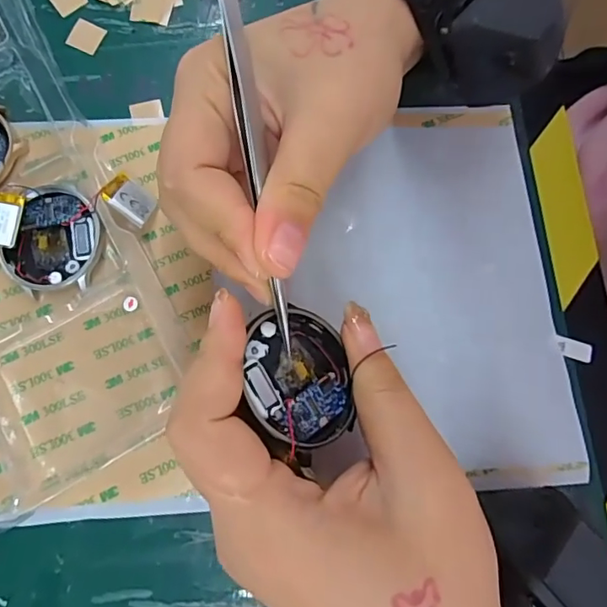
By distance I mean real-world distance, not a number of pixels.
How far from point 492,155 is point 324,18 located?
4.93 inches

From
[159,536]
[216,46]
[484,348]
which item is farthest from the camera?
[484,348]

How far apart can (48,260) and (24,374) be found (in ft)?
0.157

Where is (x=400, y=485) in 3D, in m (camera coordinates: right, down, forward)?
(0.026, 0.051, 0.162)

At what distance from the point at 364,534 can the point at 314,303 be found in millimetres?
93

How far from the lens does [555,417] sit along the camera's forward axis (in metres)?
0.240

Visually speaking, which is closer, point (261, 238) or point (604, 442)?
point (261, 238)

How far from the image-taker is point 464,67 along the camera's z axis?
17.3 centimetres

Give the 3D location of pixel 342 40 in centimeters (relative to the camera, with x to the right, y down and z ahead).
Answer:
(1.2, -8.6, 15.6)

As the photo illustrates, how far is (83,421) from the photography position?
203mm

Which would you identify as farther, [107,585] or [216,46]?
[107,585]

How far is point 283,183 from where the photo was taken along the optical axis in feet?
0.499

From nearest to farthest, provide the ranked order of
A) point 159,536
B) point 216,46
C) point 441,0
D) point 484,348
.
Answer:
point 216,46 < point 441,0 < point 159,536 < point 484,348

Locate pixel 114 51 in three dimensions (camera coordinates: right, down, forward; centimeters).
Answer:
(-9.3, -12.4, 22.0)

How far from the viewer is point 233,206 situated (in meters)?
0.152

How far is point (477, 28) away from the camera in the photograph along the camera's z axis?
0.165 meters

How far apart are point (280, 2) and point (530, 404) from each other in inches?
8.68

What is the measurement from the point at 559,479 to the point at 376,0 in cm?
20.2

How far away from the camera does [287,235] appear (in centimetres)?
15.1

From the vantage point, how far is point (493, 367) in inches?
9.31

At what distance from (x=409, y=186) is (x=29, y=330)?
0.594 ft

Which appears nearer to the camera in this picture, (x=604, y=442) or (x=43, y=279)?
(x=43, y=279)

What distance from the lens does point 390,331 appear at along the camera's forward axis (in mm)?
225
